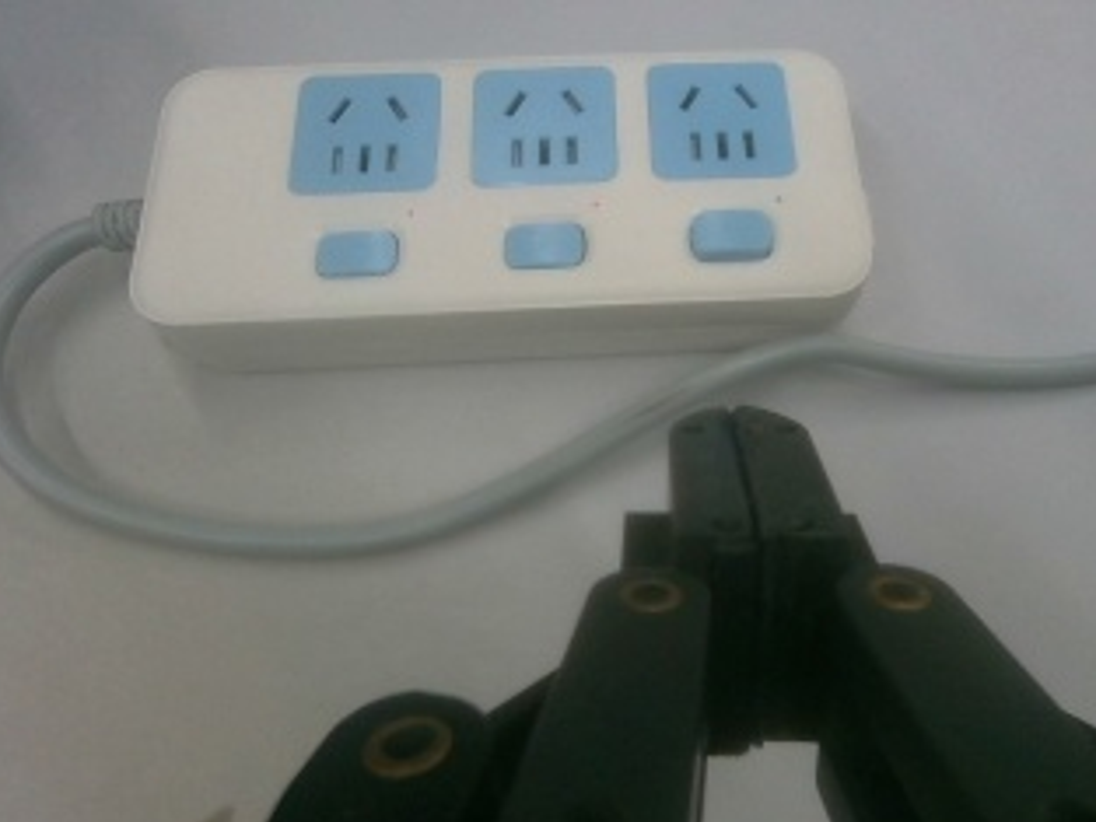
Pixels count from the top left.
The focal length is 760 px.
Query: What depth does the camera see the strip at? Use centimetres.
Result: 17.5cm
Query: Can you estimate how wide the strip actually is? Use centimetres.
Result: 7.2cm
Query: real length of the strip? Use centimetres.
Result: 16.4cm
